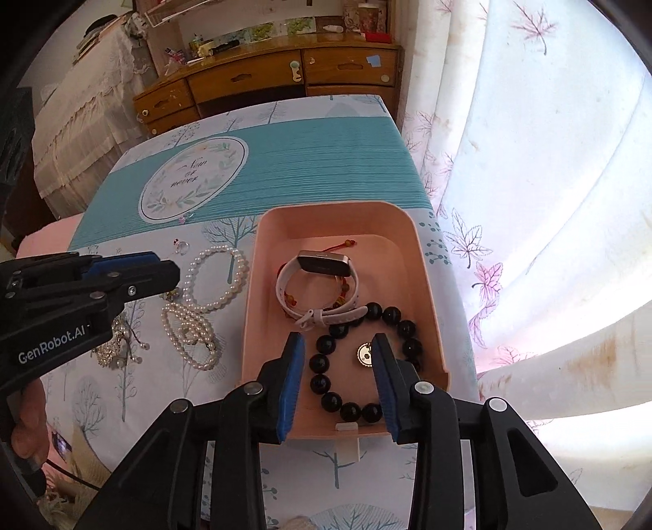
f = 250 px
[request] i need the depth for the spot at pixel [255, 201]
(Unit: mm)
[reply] 278 millimeters
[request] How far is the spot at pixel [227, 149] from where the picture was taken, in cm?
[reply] 34.4 centimeters
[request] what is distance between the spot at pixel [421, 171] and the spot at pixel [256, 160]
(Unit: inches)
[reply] 16.8 inches
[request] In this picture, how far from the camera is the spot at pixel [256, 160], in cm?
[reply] 32.0 centimeters
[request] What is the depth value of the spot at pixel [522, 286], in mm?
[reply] 211 millimeters
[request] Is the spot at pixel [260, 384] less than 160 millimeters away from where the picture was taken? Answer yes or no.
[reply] yes
